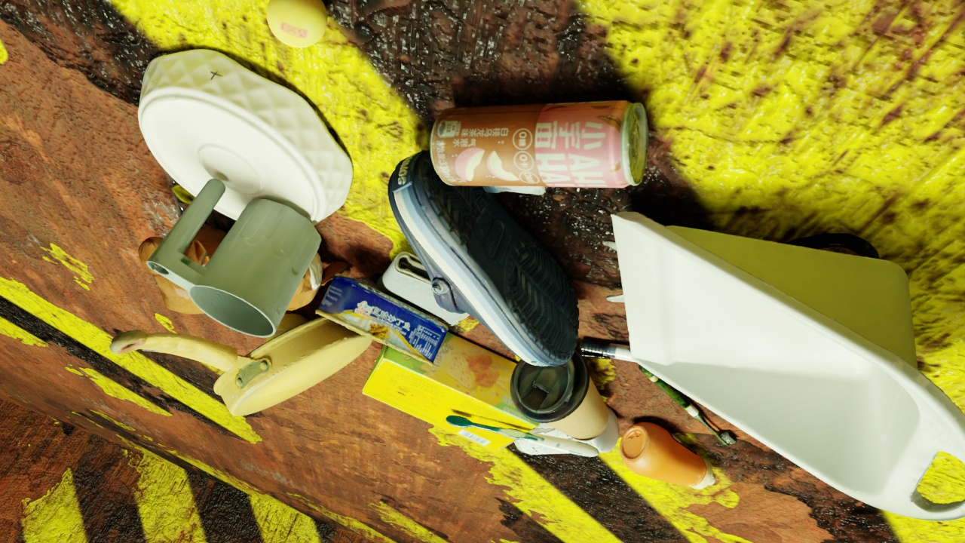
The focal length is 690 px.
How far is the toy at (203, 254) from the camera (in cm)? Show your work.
Opposite edges: (152, 273), (347, 263)
Actual span across the view ~ 21.5 cm
Apparent span = sqrt((347 - 152)**2 + (273 - 263)**2) = 195 px
Distance from the camera = focal length * actual span / apparent span = 690 * 21.5 / 195 = 76.1 cm
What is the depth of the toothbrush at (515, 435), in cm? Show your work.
Opposite edges: (446, 417), (599, 453)
Actual span across the view ~ 19.2 cm
Apparent span = sqrt((599 - 446)**2 + (453 - 417)**2) = 157 px
Distance from the camera = focal length * actual span / apparent span = 690 * 19.2 / 157 = 84.4 cm
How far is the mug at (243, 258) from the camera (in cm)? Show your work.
Opposite edges: (176, 223), (297, 287)
Actual span across the view ~ 12.6 cm
Apparent span = sqrt((297 - 176)**2 + (287 - 223)**2) = 137 px
Distance from the camera = focal length * actual span / apparent span = 690 * 12.6 / 137 = 63.5 cm
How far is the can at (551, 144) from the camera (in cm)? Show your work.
Opposite edges: (429, 143), (648, 143)
Actual span across the view ~ 15.4 cm
Apparent span = 648 - 429 = 219 px
Distance from the camera = focal length * actual span / apparent span = 690 * 15.4 / 219 = 48.5 cm
